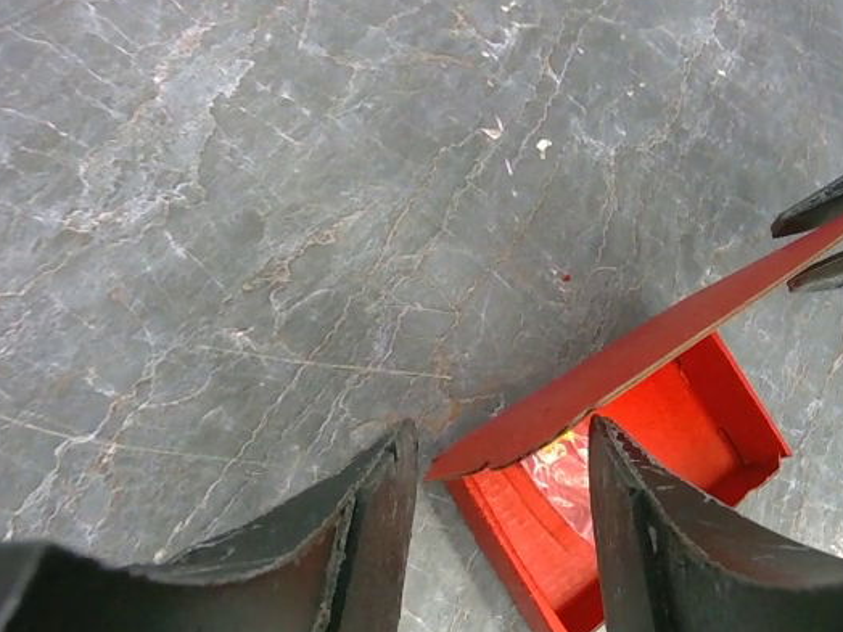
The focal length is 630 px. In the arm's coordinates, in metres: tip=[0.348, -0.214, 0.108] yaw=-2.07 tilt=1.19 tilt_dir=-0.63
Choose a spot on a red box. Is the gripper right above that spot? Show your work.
Red box: pixel (670, 383)
Going straight down, the gripper lands at: (445, 466)
Error right in the picture ≈ 0.110 m
Error up in the picture ≈ 0.045 m
Picture right, in the arm's axes = (cos(yaw), sin(yaw)) = (cos(-2.07), sin(-2.07)) = (-0.479, -0.878)
Picture up, in the arm's axes = (-sin(yaw), cos(yaw)) = (0.878, -0.479)
Move = error right × picture right + error up × picture up = 0.110 × (-0.479, -0.878) + 0.045 × (0.878, -0.479) = (-0.013, -0.118) m
New position = tip + move = (0.348, -0.214) + (-0.013, -0.118) = (0.335, -0.332) m
Distance to move = √((-0.013)² + (-0.118)²) = 0.119 m
Lined up (within 0.02 m)? 0.119 ≥ 0.02, so no
